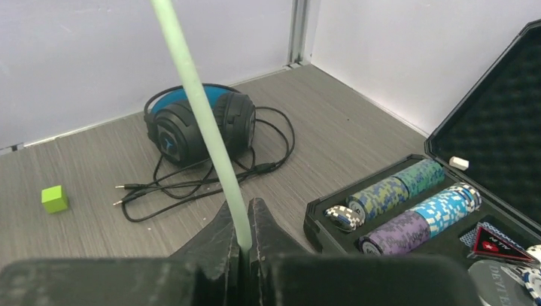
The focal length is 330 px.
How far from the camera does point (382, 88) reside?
680 mm

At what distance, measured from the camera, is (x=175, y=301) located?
32mm

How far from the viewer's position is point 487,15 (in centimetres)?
49.0

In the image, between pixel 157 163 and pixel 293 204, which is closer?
pixel 293 204

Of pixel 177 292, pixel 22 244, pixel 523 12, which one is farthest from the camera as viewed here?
pixel 523 12

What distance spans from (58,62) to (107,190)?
10.83 inches

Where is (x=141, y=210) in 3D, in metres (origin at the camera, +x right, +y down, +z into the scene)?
(-0.180, 0.080, 0.439)

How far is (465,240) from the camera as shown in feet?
1.223

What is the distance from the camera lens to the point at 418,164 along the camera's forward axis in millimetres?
443

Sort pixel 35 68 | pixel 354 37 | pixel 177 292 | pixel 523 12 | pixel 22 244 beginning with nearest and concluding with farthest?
pixel 177 292
pixel 22 244
pixel 523 12
pixel 35 68
pixel 354 37

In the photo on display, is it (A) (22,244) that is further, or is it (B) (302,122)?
(B) (302,122)

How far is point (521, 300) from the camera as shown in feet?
1.021

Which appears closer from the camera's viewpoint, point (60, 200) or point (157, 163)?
point (60, 200)

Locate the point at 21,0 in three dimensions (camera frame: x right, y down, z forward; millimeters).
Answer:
(-385, -237, 485)

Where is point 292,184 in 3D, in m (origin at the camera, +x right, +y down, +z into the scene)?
(0.032, 0.048, 0.493)

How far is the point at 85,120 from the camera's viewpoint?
644 mm

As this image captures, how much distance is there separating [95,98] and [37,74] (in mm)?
105

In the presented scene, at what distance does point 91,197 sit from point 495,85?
580mm

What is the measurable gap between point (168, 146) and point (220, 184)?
0.094 m

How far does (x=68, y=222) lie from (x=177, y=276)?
1.548 ft

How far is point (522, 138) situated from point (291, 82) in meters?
0.429

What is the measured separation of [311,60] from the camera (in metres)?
0.830

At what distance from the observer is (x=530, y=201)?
15.93 inches
